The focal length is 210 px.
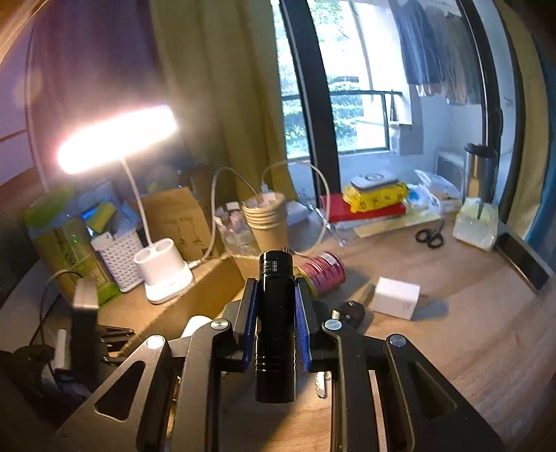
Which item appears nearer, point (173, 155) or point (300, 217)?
point (173, 155)

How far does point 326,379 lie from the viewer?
0.615 feet

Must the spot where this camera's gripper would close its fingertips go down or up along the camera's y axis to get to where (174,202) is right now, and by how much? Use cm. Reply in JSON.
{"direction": "up", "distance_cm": 8.3}

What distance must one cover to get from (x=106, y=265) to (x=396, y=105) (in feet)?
8.33

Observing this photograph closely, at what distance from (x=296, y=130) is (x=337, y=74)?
845mm

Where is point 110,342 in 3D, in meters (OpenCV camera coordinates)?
(-0.209, 0.148, 0.183)

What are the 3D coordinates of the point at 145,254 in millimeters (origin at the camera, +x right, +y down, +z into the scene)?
(-259, 55, 371)

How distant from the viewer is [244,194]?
0.51 metres

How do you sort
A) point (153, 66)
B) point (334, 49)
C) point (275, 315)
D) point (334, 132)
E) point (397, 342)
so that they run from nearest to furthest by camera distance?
point (397, 342)
point (275, 315)
point (153, 66)
point (334, 132)
point (334, 49)

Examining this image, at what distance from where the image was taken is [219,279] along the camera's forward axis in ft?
1.01

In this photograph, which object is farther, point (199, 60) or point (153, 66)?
point (199, 60)

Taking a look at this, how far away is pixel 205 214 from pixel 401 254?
14.50 inches

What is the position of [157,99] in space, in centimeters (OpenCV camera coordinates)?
(-24.3, -26.4, 33.8)

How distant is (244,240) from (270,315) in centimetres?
29.2

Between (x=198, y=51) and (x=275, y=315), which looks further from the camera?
(x=198, y=51)

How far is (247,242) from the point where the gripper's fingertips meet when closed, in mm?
270

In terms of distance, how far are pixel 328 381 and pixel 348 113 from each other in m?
2.40

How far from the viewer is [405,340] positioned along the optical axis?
0.06 m

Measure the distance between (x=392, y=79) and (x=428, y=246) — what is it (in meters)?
2.29

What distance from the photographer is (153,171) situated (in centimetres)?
42.9

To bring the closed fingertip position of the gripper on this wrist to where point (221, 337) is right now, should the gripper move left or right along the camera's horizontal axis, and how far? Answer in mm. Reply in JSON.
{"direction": "left", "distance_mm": 21}

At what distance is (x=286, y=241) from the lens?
1.255ft

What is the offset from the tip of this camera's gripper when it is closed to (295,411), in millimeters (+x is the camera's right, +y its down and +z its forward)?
(20, 155, 31)

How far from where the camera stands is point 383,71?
5.503 ft

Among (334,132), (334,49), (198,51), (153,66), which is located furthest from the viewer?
(334,49)

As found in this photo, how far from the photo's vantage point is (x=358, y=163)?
6.450 feet

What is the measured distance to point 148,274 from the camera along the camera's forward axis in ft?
1.16
